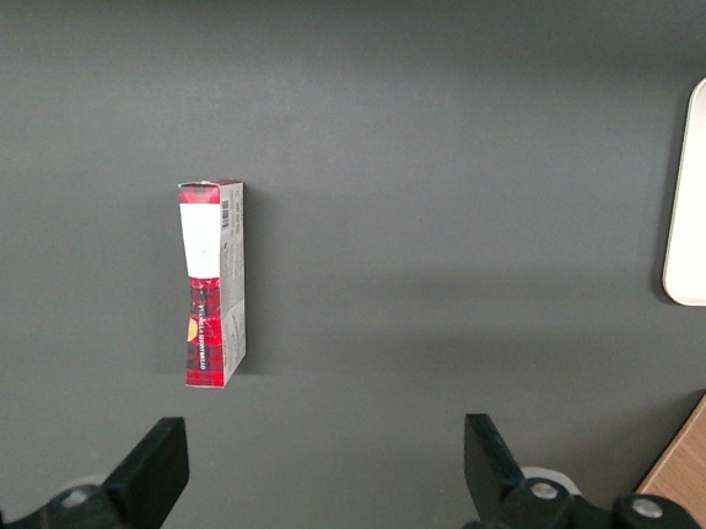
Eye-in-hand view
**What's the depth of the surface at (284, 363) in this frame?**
I'd say 56.1 cm.

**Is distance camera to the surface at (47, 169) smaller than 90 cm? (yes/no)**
Yes.

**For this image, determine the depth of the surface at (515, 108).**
Somewhere near 50.9 cm.

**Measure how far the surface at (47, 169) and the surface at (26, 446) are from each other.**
Estimated: 33.5 cm.

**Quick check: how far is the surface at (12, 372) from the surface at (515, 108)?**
64.7 cm or so.

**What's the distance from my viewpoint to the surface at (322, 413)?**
Somewhere near 57.0 cm.

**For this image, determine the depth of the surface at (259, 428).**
Looks like 57.5 cm.

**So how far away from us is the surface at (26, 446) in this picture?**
57.7 cm.

